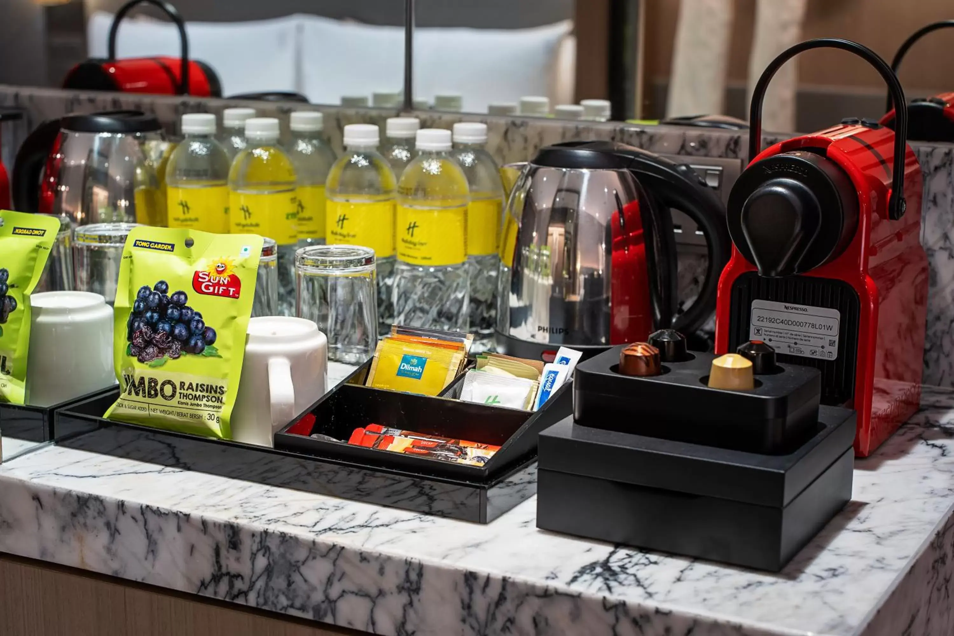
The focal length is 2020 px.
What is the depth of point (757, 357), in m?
1.292
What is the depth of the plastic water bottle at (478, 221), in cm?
167.5
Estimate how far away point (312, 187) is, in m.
1.729
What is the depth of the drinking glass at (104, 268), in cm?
158.9
